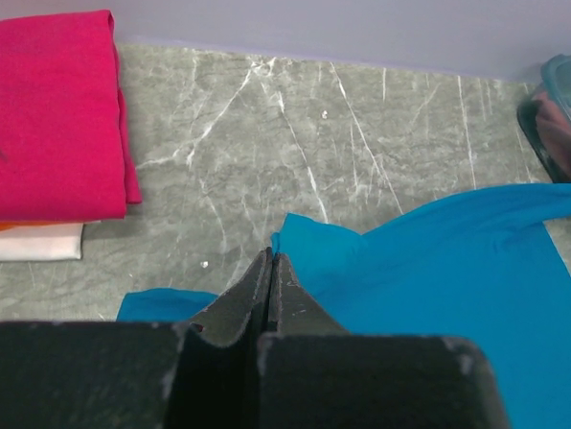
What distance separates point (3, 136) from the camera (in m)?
0.277

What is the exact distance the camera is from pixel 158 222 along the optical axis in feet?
1.233

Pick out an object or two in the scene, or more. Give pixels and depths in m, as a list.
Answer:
- desk [272,137]: 0.456 m
- folded magenta shirt [52,108]: 0.302 m

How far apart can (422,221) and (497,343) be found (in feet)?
0.575

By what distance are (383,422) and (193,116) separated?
0.438m

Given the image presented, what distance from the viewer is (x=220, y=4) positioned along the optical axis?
16.61 inches

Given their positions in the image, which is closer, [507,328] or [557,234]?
[507,328]

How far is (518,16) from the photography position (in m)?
0.528

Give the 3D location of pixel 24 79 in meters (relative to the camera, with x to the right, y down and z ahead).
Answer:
(-0.211, -0.109, 0.303)

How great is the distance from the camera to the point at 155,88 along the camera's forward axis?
42.9cm

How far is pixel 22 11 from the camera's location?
15.19 inches

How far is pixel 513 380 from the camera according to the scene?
0.441 m

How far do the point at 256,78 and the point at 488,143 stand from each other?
37.7 centimetres

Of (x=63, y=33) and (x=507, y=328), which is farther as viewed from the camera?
(x=507, y=328)

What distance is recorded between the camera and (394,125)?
531 millimetres

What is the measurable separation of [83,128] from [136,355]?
328mm

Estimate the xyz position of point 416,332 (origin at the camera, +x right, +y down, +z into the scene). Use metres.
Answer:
(0.148, 0.133, 0.420)

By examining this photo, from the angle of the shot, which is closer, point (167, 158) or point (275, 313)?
point (275, 313)
